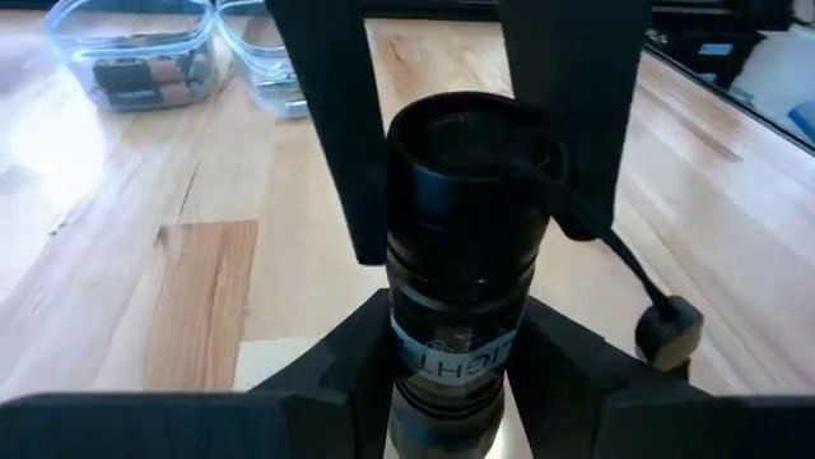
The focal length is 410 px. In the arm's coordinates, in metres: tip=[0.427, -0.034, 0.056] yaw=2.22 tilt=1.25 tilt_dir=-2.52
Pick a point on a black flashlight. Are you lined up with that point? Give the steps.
Black flashlight: at (465, 242)
Going straight down, the gripper lands at: (449, 304)
Gap right in the picture: about -0.004 m
Gap up in the picture: about -0.026 m (measured parallel to the ground, though from here the point appears above the landing spot)
Picture right, in the arm's axes = (cos(yaw), sin(yaw)) = (cos(2.22), sin(2.22)) = (-0.605, 0.797)
Picture up, in the arm's axes = (-sin(yaw), cos(yaw)) = (-0.797, -0.605)
Move = gap right * picture right + gap up * picture up = -0.004 * (-0.605, 0.797) + (-0.026) * (-0.797, -0.605) = (0.023, 0.013) m
Goal = tip + move = (0.427, -0.034) + (0.023, 0.013) = (0.450, -0.021) m
Length of the move = sqrt(0.023^2 + 0.013^2) = 0.026 m
Lined up (within 0.02 m)? 0.026 >= 0.02, so no
